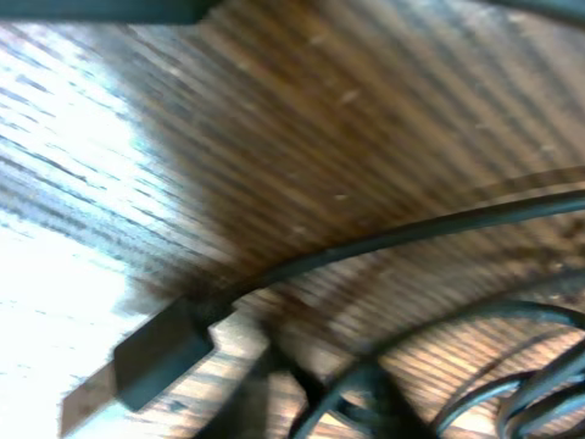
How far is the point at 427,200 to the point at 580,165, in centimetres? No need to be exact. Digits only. 3
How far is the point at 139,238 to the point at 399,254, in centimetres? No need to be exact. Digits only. 5
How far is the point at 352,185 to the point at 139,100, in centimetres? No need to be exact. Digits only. 4
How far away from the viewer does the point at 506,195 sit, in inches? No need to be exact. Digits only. 3
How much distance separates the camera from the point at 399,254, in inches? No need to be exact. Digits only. 3
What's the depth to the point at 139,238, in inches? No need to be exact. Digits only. 3
